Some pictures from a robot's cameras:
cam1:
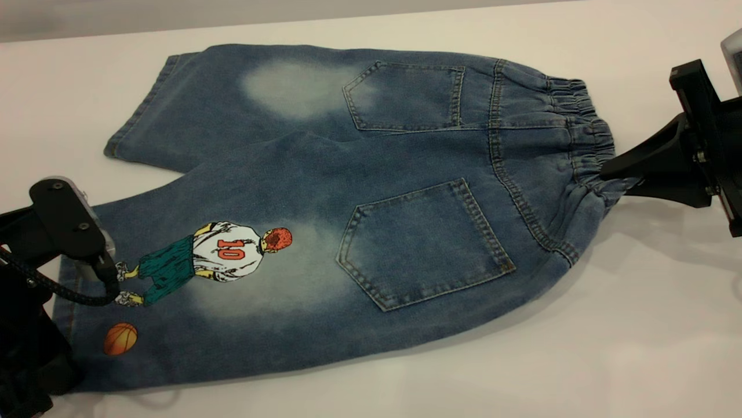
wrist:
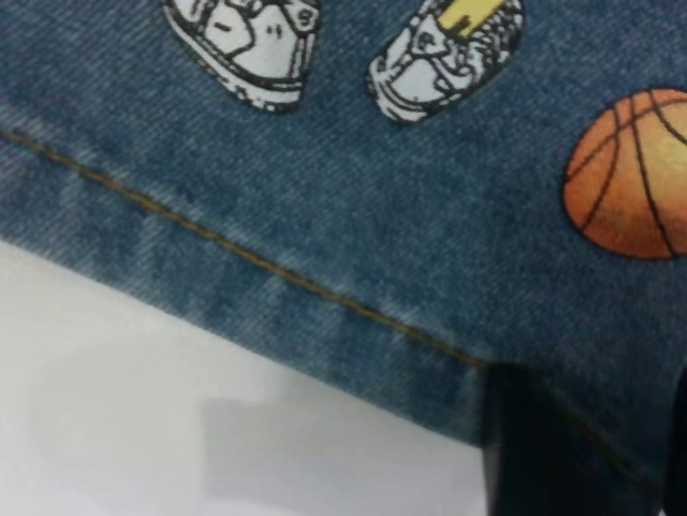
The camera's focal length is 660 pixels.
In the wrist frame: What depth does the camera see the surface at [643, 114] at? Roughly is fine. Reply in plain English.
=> 10cm from the camera.
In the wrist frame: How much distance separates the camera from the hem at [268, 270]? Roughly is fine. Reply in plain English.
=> The depth is 11cm.
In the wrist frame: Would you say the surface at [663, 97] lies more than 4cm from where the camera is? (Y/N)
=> Y
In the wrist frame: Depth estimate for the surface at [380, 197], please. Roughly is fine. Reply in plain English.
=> Roughly 11cm from the viewpoint.
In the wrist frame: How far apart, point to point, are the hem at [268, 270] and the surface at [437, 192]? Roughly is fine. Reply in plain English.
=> Just about 3cm.
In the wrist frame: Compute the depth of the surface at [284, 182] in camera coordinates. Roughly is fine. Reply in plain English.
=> 11cm, roughly.
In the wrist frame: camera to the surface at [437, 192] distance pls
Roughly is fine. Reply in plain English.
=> Approximately 11cm.
